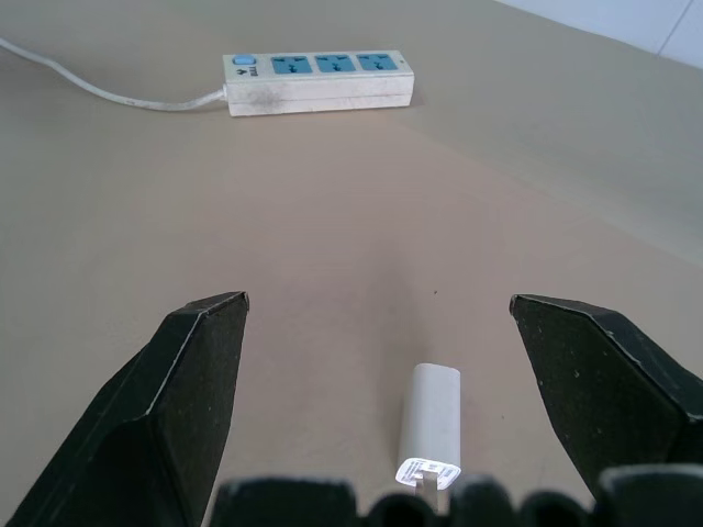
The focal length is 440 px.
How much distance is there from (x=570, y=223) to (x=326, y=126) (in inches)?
8.87

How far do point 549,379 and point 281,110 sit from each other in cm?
36.1

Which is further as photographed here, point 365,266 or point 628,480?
point 365,266

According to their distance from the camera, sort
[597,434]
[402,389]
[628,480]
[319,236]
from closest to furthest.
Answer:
[628,480], [597,434], [402,389], [319,236]

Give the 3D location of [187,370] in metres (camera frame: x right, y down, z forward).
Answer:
(-0.025, 0.017, 0.067)

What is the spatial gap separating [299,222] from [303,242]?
2.0cm

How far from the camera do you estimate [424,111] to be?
1.414 feet

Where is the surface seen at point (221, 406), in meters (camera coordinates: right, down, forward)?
(-0.024, 0.027, 0.082)

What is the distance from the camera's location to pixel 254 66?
0.382m

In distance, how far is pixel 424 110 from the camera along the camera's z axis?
0.432 metres

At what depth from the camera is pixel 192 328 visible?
72 millimetres

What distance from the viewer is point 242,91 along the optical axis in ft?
1.225

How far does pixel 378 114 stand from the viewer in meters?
0.423

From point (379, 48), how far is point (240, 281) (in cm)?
36.6

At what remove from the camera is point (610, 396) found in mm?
68

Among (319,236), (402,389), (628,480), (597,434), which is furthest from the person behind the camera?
(319,236)

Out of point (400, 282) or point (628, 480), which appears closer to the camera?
point (628, 480)

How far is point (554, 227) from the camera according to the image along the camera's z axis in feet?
1.096

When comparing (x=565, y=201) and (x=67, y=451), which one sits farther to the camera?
(x=565, y=201)

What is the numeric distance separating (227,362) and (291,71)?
0.347m

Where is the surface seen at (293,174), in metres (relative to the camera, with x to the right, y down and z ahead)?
(-0.042, -0.072, 0.353)

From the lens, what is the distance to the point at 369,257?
30.0cm

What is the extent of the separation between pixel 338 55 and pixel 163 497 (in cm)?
41.7
